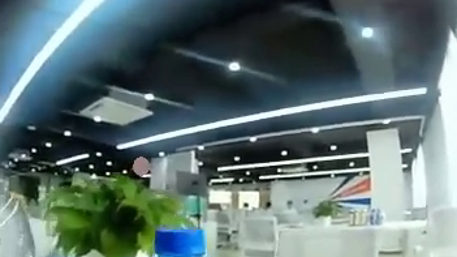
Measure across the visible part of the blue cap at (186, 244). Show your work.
True size ~ 3.7 cm
Opposite edges: (155, 244), (205, 244)
Size in pixels = 205 - 155 = 50 px
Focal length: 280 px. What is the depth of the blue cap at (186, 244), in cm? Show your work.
Distance = focal length * true size / size in pixels = 280 * 3.7 / 50 = 20.7 cm
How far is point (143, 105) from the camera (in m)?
3.998
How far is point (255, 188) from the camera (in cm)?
462.8
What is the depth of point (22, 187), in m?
4.372
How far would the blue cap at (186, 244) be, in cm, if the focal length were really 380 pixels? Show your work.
Distance = focal length * true size / size in pixels = 380 * 3.7 / 50 = 28.1 cm
